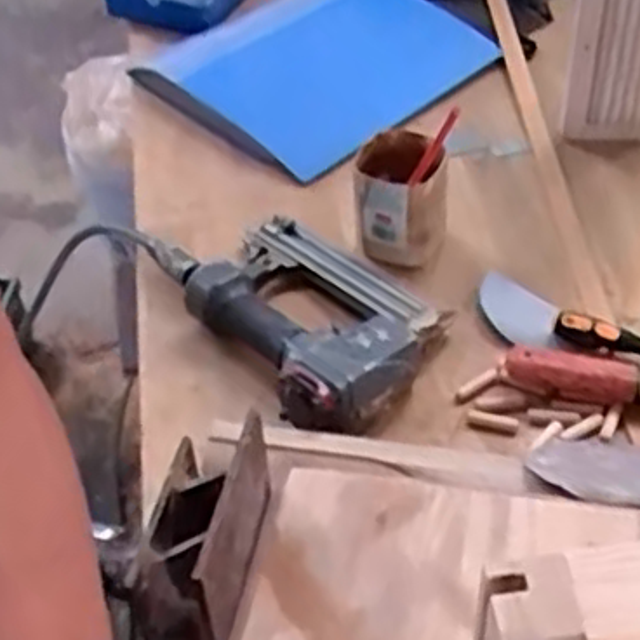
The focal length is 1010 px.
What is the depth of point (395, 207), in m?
0.840
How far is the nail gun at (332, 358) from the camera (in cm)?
79.7
